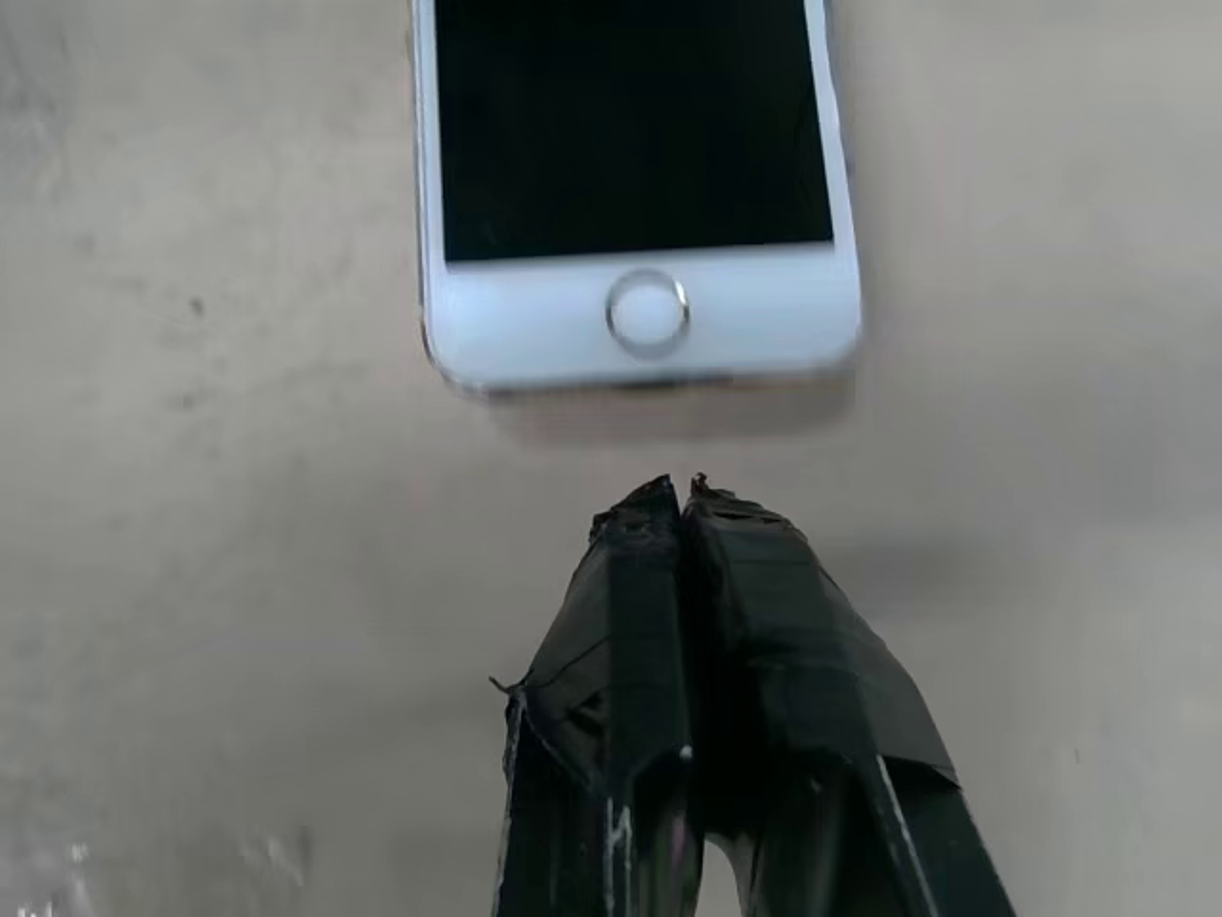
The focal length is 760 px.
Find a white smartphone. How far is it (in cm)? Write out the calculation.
Position in the image: (634, 201)
Opposite edges: (418, 197), (846, 185)
Apparent size = sqrt((846 - 418)^2 + (197 - 185)^2) = 428 px
Actual size: about 5.9 cm
Depth = focal length * actual size / apparent size = 760 * 5.9 / 428 = 10.5 cm
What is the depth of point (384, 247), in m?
0.112
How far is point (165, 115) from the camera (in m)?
0.112
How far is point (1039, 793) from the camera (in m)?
0.110
